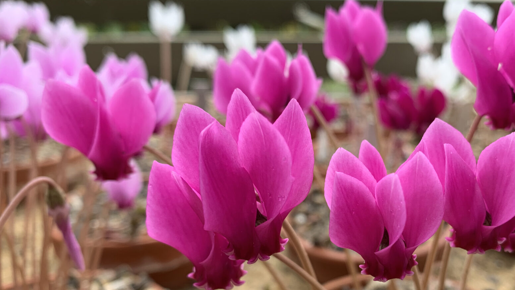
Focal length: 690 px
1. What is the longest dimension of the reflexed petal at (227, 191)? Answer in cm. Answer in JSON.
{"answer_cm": 2.6}
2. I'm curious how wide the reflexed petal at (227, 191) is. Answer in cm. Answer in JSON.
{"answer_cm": 1.0}
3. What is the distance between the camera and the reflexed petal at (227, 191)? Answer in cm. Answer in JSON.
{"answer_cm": 13.1}
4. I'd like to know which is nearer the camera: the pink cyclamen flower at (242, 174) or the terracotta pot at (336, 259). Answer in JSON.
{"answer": "pink cyclamen flower"}
